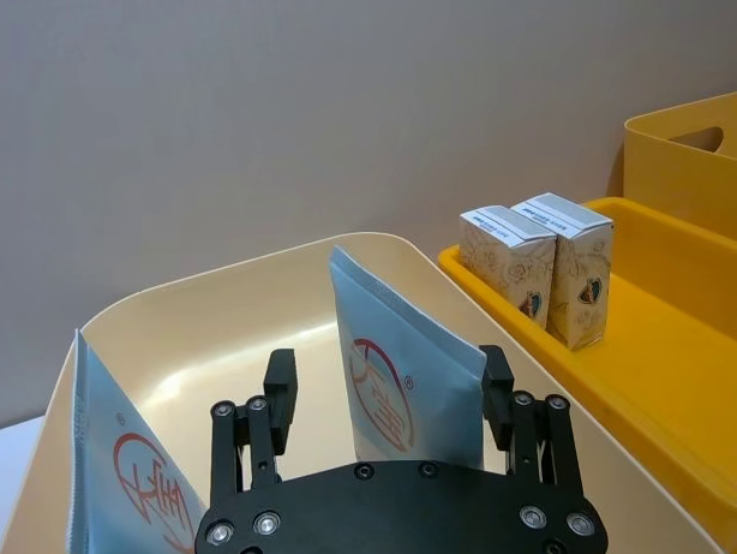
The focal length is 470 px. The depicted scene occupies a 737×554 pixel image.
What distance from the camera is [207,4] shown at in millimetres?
291

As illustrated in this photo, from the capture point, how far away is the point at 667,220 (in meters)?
0.35

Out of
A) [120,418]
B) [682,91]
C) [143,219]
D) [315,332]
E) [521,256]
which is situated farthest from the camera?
[682,91]

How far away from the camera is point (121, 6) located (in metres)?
0.28

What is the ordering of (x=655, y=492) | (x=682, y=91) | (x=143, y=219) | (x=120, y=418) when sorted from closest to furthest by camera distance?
(x=120, y=418) → (x=655, y=492) → (x=143, y=219) → (x=682, y=91)

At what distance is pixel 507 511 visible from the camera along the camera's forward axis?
10.8 cm

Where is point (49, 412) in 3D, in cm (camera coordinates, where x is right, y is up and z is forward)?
(-17.5, -7.5, 25.8)

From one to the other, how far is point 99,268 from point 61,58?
0.462 feet

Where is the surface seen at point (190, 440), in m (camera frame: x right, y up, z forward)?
(-0.125, -0.115, 0.332)

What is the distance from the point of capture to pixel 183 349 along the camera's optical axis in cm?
38.2

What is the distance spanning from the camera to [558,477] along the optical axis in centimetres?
13.4

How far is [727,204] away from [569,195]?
5.24 inches

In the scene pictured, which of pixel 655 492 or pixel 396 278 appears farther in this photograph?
pixel 396 278

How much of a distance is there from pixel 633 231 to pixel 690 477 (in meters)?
0.25

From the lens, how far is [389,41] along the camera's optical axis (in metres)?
0.34

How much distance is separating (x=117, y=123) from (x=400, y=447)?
0.906 ft

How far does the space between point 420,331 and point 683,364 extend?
0.27 metres

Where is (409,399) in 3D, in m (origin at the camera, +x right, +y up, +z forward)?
(0.013, -0.039, 0.149)

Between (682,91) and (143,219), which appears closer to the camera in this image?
(143,219)

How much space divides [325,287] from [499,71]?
225 mm

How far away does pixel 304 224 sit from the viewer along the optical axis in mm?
380

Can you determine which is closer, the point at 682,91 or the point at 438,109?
the point at 438,109

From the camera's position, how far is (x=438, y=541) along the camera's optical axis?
4.03 inches
